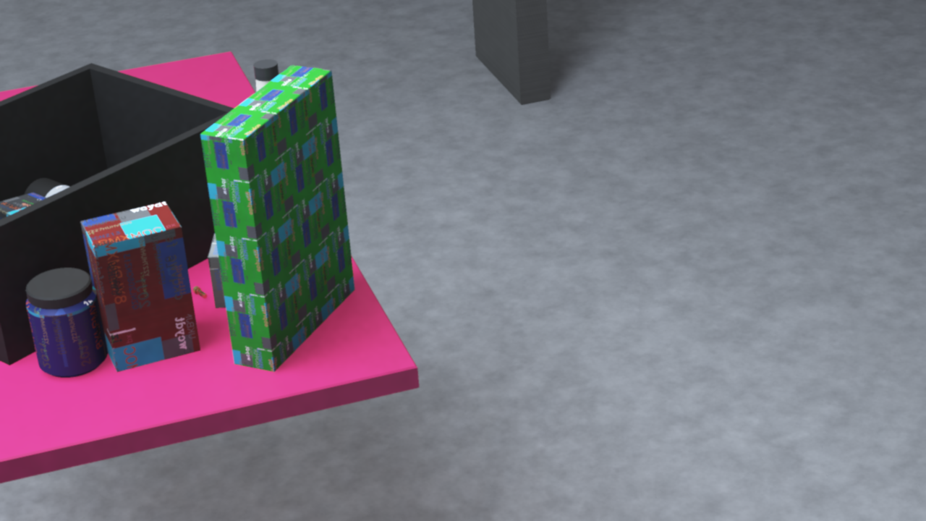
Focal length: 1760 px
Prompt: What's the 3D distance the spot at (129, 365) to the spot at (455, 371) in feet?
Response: 6 ft

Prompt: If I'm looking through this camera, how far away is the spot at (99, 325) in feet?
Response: 7 ft

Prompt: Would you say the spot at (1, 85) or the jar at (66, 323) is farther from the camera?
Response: The spot at (1, 85)

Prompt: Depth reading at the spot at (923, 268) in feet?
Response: 13 ft

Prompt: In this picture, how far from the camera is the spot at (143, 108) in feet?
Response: 8 ft

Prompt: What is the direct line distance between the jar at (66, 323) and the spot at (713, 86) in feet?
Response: 10 ft

